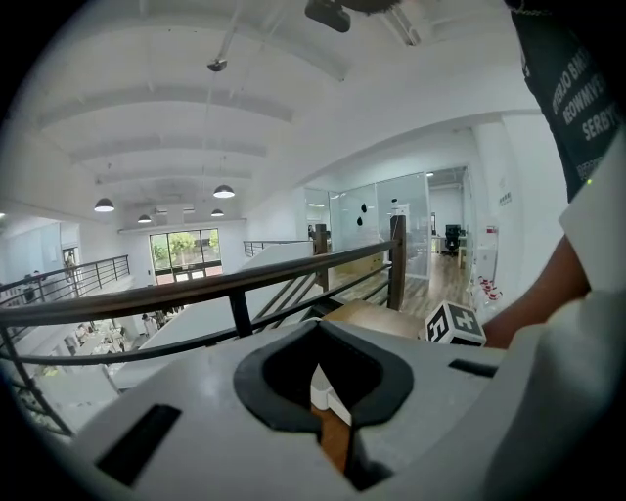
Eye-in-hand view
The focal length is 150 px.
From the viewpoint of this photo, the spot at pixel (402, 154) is 2.27 m away.
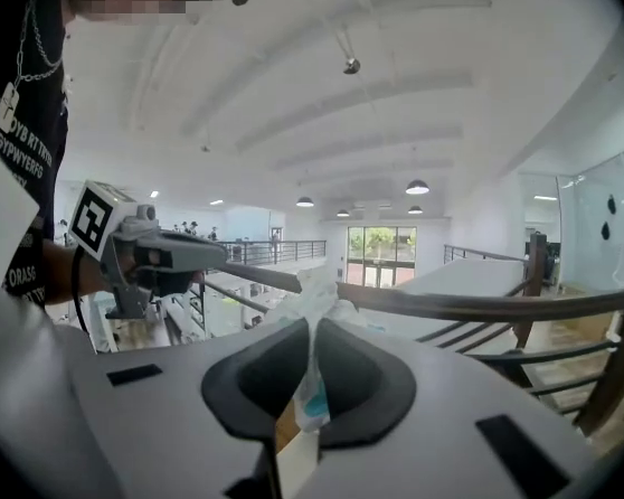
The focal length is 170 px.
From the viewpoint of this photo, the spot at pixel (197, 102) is 2.18 m away.
